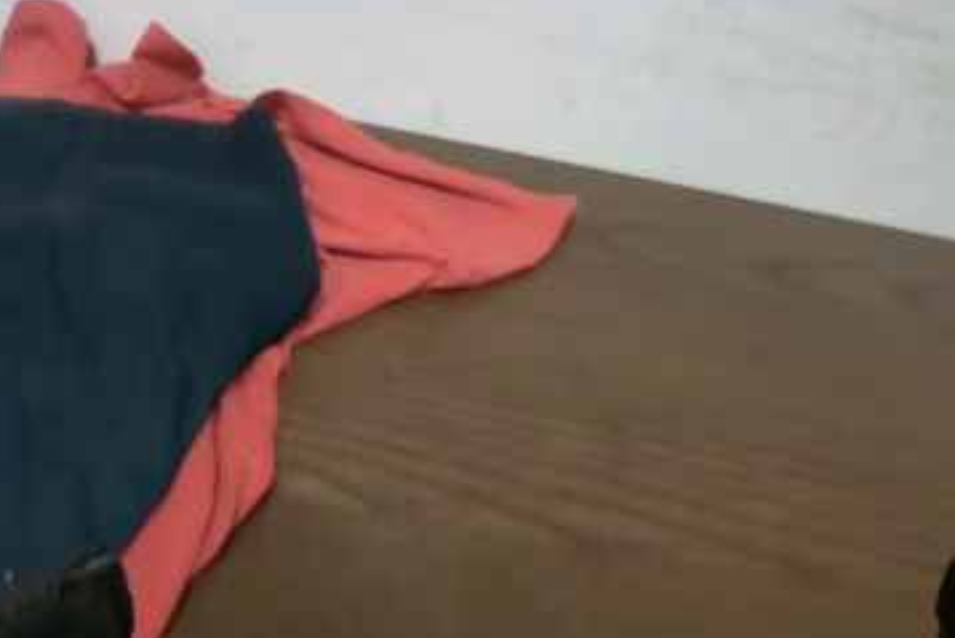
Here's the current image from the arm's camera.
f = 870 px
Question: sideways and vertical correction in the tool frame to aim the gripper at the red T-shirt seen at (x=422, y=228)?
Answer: Left: 6.7 centimetres, down: 11.6 centimetres

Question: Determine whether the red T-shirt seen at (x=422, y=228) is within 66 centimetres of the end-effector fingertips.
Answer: Yes

